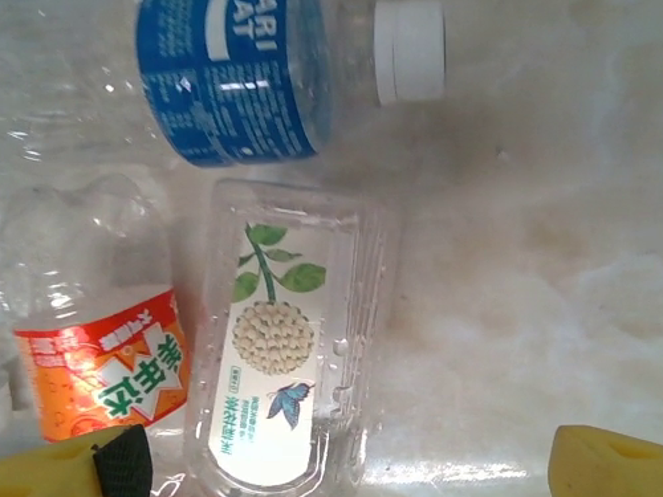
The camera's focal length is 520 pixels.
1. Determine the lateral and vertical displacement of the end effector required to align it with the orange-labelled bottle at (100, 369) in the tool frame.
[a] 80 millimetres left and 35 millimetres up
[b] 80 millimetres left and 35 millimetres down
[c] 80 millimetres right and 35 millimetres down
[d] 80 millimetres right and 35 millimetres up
b
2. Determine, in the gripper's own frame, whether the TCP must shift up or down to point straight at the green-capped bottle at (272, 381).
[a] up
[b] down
b
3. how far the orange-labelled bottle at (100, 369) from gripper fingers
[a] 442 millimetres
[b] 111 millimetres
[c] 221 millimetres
b
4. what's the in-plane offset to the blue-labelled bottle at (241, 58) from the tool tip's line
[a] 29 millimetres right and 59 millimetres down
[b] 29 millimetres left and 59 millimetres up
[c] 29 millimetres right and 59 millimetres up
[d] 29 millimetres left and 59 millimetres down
b
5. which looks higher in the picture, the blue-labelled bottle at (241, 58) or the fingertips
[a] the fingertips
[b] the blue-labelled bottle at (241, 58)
b
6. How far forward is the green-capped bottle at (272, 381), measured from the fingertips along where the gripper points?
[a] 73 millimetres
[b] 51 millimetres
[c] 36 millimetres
b
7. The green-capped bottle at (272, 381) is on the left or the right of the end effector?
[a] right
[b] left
b
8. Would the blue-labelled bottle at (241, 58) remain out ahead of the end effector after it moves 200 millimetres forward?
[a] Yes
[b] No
b
